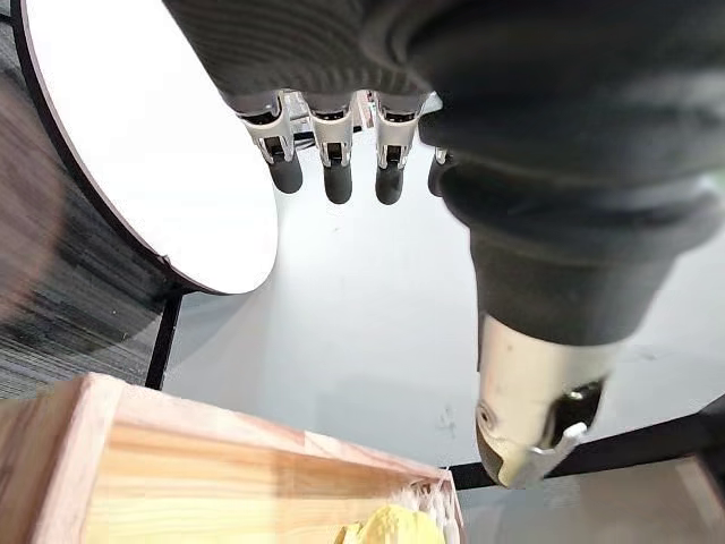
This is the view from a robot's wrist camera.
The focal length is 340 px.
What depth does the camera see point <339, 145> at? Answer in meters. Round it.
approx. 0.17 m
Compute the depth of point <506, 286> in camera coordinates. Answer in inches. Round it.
approx. 3 in
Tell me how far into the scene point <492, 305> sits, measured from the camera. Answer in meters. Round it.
approx. 0.08 m
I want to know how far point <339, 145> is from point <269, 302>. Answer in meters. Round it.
approx. 0.72 m
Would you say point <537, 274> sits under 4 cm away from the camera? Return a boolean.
false
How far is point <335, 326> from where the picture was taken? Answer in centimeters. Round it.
approx. 78 cm
